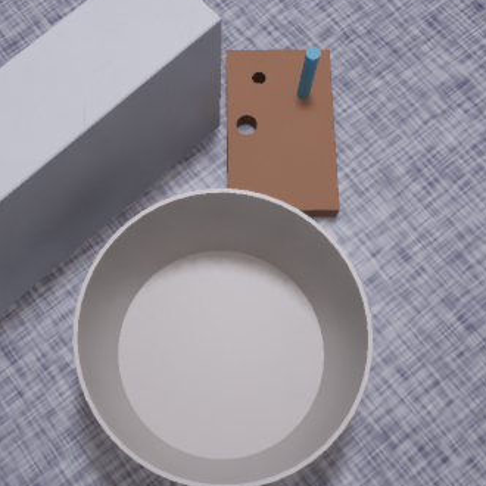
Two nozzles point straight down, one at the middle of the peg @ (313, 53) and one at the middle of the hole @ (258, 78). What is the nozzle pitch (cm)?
3 cm

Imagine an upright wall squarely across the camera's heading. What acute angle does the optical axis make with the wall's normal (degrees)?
75°

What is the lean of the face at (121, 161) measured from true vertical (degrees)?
0°

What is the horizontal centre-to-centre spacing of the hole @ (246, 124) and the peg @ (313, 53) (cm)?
4 cm

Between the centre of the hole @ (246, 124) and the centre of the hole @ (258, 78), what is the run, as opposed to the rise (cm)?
3 cm

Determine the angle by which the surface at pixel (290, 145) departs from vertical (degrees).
90°

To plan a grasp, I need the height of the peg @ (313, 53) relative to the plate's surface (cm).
5 cm

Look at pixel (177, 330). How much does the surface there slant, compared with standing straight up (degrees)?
90°

